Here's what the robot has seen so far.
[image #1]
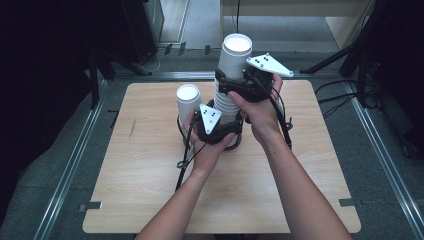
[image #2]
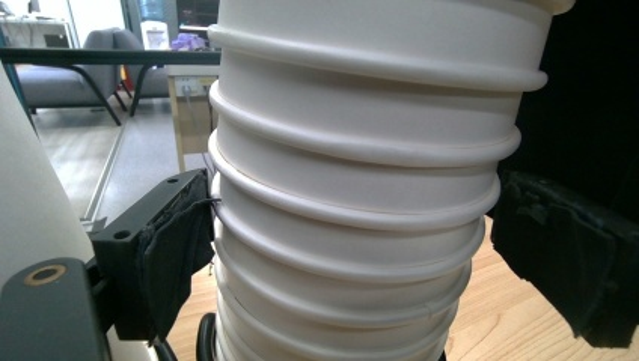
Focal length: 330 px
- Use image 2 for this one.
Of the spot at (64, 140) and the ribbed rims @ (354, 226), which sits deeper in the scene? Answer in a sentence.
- Between the ribbed rims @ (354, 226) and the spot at (64, 140), the one that lies farther from the camera is the spot at (64, 140).
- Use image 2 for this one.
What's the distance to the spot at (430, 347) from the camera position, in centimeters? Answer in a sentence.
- Relative to the camera, the spot at (430, 347) sits at a depth of 8.1 cm.
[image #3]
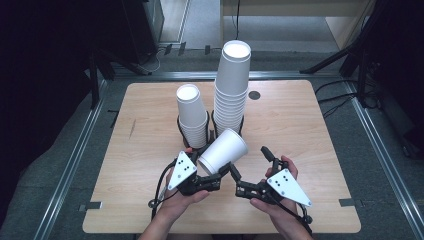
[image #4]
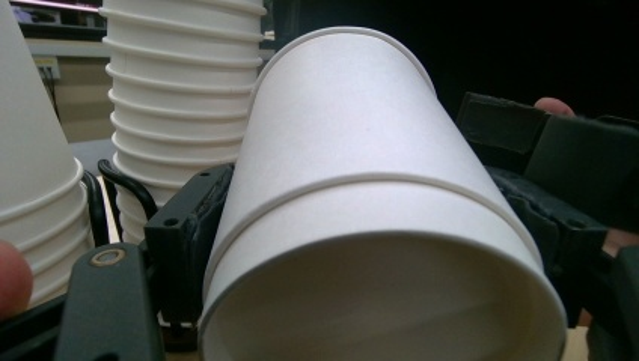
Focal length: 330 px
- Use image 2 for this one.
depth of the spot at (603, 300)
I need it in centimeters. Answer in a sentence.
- The z-distance from the camera to the spot at (603, 300) is 6.7 cm.
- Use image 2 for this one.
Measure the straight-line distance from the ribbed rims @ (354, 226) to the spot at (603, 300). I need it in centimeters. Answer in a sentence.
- The direct distance between the ribbed rims @ (354, 226) and the spot at (603, 300) works out to 5.5 cm.
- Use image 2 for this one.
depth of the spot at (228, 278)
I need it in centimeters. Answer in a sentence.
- The camera sees the spot at (228, 278) at a depth of 8.4 cm.
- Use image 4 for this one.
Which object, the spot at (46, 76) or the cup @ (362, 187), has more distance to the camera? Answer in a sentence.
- Depth comparison of the spot at (46, 76) and the cup @ (362, 187): the farther is the spot at (46, 76).
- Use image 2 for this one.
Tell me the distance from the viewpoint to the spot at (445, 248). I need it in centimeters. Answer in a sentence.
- The estimated depth of the spot at (445, 248) from the camera is 6.7 cm.
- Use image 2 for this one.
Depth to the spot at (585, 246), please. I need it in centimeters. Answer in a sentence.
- The camera sees the spot at (585, 246) at a depth of 7.0 cm.
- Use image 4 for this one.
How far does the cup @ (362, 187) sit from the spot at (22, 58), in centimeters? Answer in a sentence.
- A straight line from the spot at (22, 58) to the cup @ (362, 187) would be 15.7 cm long.
